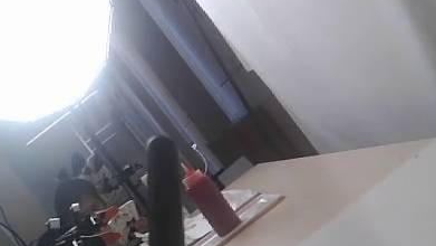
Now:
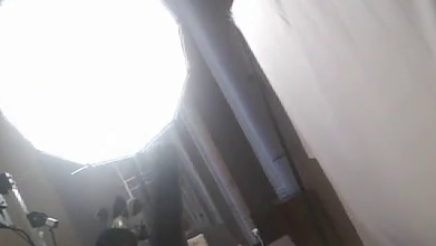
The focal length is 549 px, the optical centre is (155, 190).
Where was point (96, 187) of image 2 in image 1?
[50, 149]
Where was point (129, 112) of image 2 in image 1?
[58, 59]
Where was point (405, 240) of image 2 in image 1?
[347, 129]
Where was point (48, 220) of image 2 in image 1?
out of view
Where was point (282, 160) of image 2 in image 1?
[227, 83]
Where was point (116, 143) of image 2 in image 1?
[51, 94]
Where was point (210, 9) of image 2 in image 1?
out of view
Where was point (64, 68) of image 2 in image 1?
out of view
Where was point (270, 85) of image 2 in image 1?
[194, 3]
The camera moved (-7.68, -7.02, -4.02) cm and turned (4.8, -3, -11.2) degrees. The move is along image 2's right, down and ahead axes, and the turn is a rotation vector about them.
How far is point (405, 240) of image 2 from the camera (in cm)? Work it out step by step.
Same point in image 1: (347, 129)
Lens distortion: small
With the camera's turn undone = (347, 129) rotated by (-4.8, 3, 11.2) degrees = (383, 216)
Disparity in y = 216 − 240 = -24 px
Pixels from centre = 216 − 190 = 26 px
Depth = (focal length × move down − pixels from centre × move ahead) / disparity = (549 × (-7.02) − 26 × (-4.02)) / (-24) = (-3853.98 − (-104.52)) / (-24) = -3749.46 / (-24) = 156.2 cm
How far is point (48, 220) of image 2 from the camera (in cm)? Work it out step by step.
Same point in image 1: out of view, so can't triangulate
Depth ≈ 154.0 cm
